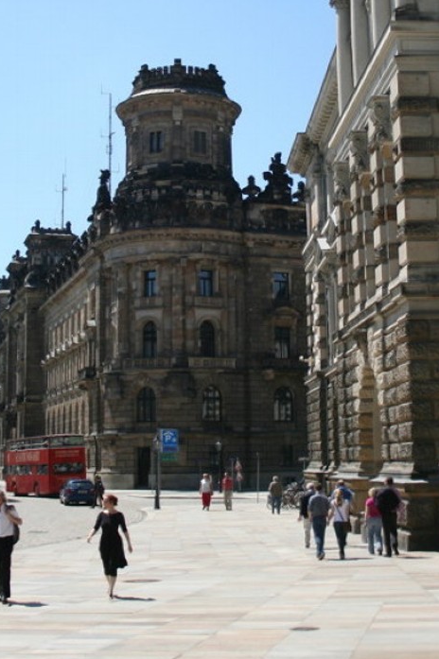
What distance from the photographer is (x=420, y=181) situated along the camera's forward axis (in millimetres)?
25238

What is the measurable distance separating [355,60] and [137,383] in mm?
50867

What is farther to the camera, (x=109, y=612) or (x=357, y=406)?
(x=357, y=406)

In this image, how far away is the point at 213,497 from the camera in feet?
225

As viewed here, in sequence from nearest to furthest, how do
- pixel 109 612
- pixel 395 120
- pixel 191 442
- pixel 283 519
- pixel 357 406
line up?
pixel 109 612, pixel 395 120, pixel 357 406, pixel 283 519, pixel 191 442

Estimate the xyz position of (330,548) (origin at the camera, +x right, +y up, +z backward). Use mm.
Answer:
(2550, -4988, -28474)

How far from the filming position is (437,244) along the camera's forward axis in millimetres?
25151

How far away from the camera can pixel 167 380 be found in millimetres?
79803

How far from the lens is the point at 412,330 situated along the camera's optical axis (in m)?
25.0

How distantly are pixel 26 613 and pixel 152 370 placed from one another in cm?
6349

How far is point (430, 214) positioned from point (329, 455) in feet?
49.9

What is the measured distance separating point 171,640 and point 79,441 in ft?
190

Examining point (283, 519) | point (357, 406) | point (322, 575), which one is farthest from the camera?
point (283, 519)

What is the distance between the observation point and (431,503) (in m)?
25.0

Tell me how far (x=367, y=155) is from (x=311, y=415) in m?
14.9

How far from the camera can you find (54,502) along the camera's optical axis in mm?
64666

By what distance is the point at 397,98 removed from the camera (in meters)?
25.5

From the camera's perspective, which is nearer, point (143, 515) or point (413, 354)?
point (413, 354)

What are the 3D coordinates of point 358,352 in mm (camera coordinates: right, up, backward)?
(3613, -575, -31799)

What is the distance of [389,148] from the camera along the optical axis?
27.0 meters

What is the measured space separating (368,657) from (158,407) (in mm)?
68427

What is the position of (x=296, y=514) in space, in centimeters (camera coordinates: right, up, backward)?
(302, -720, -4853)

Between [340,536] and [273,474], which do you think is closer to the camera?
[340,536]
